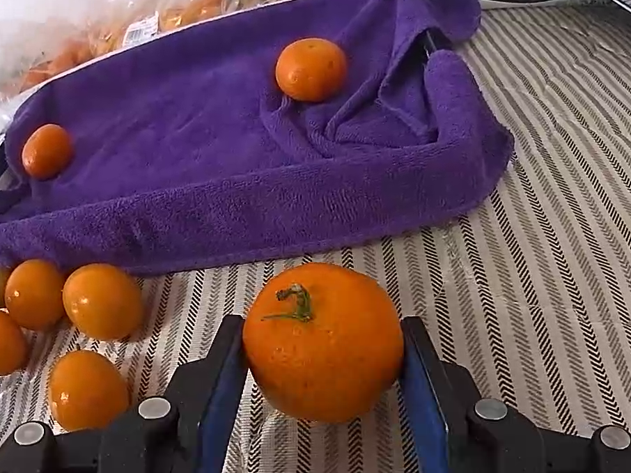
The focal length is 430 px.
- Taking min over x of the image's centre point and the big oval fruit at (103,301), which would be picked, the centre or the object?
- the object
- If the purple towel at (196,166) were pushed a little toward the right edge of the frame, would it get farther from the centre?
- no
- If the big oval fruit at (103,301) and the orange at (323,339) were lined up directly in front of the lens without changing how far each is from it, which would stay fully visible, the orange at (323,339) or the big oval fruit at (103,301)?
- the orange
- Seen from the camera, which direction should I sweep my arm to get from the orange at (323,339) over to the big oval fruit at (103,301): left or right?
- left
